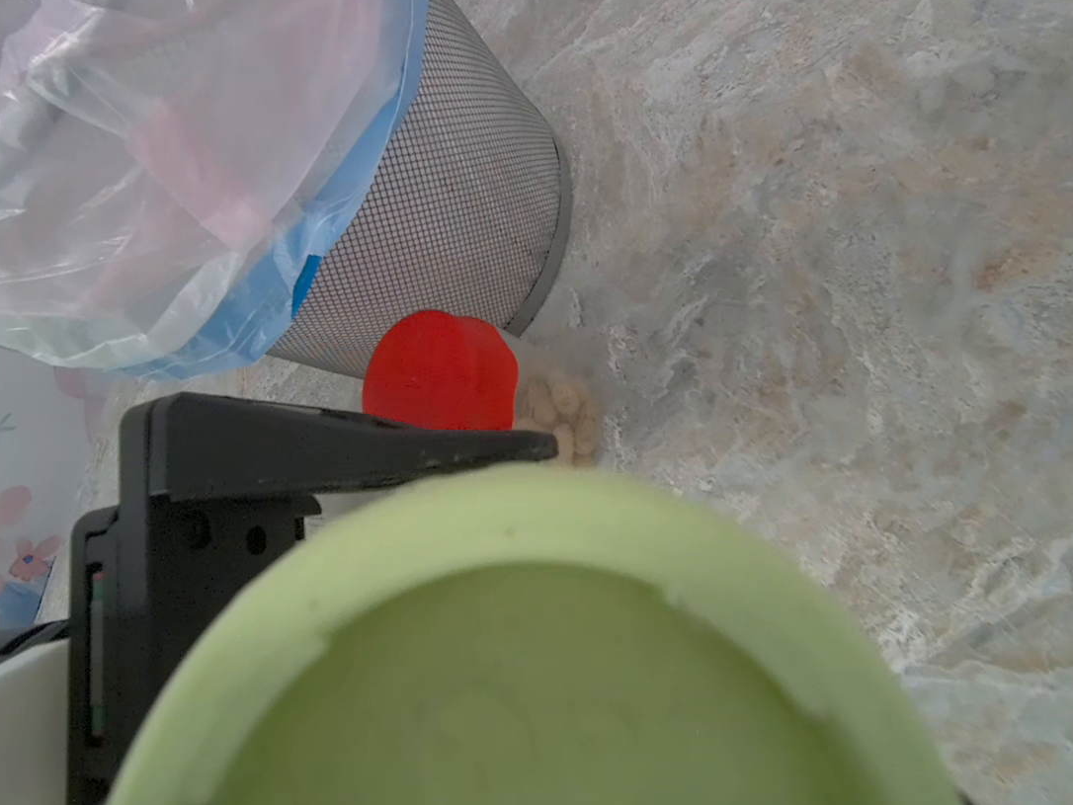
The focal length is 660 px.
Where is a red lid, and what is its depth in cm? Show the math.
Location: (443, 369)
Endpoints: (369, 362), (517, 378)
Size in pixels = √((517 - 369)² + (378 - 362)²) = 149 px
Real size ≈ 6.9 cm
Depth = focal length × real size / size in pixels = 660 × 6.9 / 149 = 30.6 cm
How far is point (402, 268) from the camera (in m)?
0.33
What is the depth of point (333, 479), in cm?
13.1
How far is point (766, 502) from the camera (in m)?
0.33
